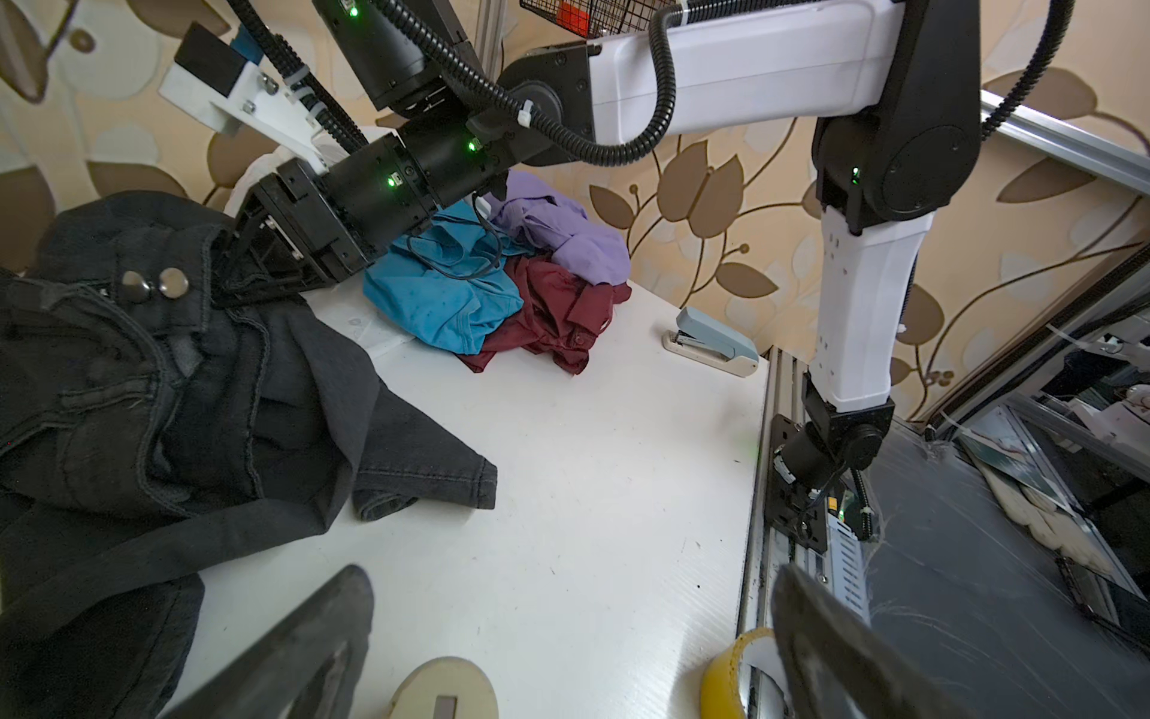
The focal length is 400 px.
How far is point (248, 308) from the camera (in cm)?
25.9
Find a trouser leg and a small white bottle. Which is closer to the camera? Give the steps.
Trouser leg: pixel (155, 404), depth ~ 22.5 cm
Small white bottle: pixel (444, 688), depth ~ 17.4 cm
Depths: 17.4 < 22.5
Answer: small white bottle
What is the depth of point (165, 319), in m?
0.231
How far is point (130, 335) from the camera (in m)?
0.222
